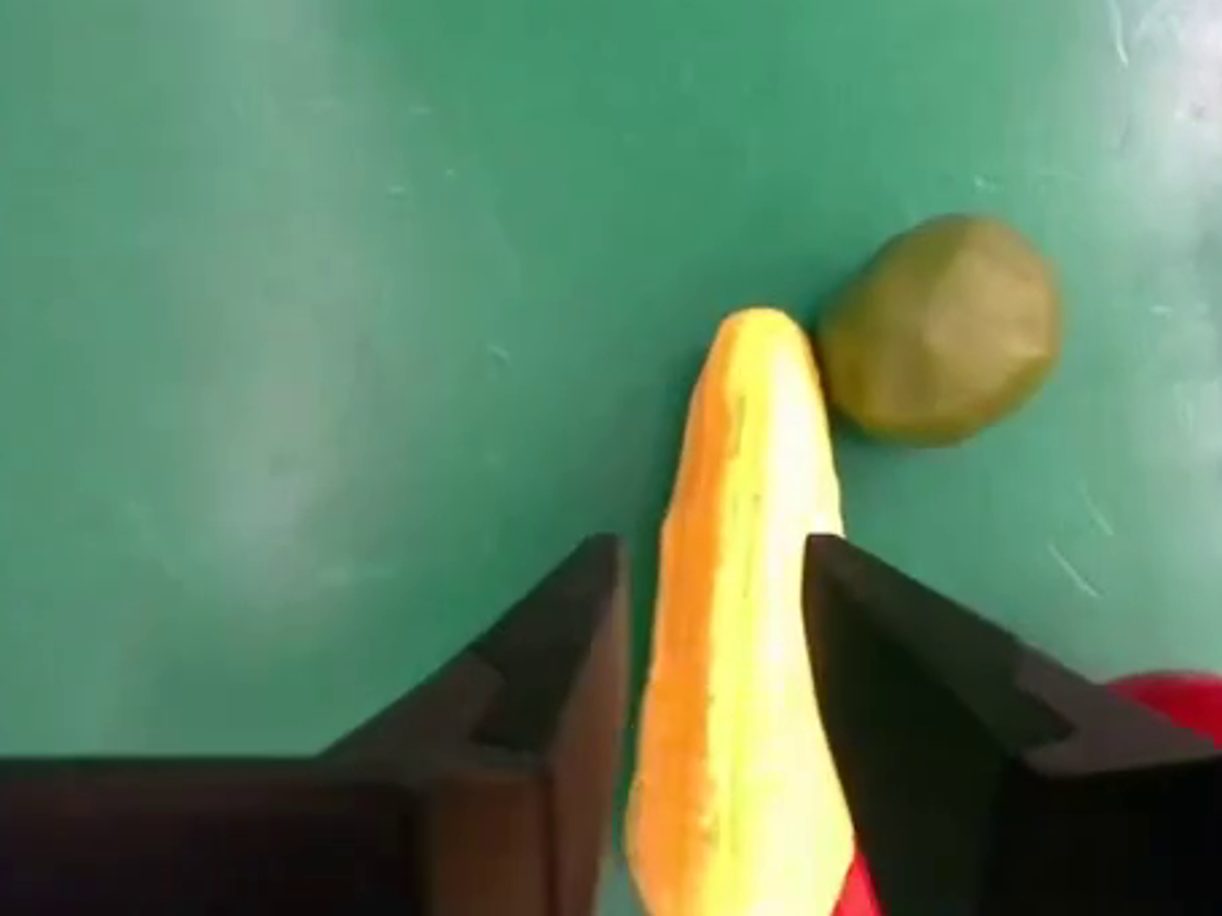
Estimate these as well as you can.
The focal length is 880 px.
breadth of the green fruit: 5.1 centimetres
